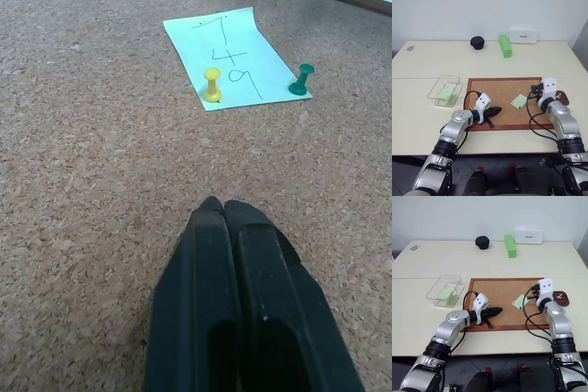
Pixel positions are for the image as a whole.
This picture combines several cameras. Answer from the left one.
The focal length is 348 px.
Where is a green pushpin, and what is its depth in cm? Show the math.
Location: (300, 80)
Edge pixels: (295, 94), (310, 65)
Span in pixels = √((310 - 295)² + (94 - 65)²) = 33 px
True span ≈ 1.4 cm
Distance from the camera = focal length × true span / span in pixels = 348 × 1.4 / 33 = 14.8 cm
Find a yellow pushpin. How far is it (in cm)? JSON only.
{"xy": [212, 84], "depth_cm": 14.2}
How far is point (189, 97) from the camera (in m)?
0.148
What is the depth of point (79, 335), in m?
0.083
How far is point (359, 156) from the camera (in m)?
0.134
